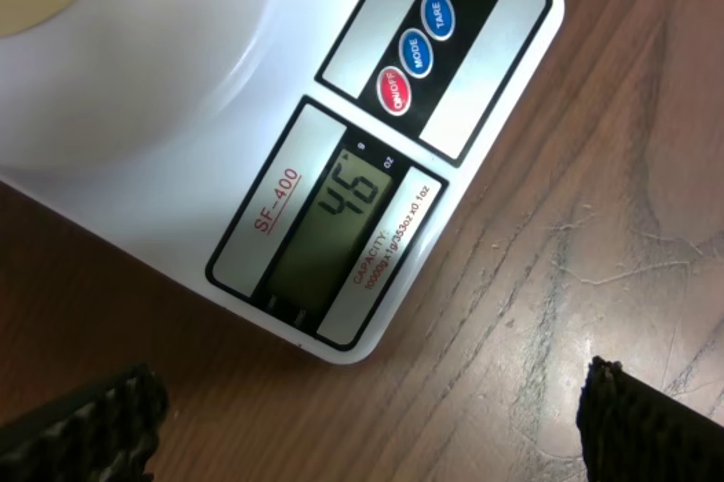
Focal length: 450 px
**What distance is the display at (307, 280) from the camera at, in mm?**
It's roughly 148 mm from the lens.

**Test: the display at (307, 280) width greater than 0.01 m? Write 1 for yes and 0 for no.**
1

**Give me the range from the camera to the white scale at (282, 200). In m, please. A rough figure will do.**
Its depth is about 0.15 m.

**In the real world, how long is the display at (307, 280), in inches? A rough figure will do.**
2 in end to end.

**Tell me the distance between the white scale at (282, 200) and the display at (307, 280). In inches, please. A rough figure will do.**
It's about 1 in.

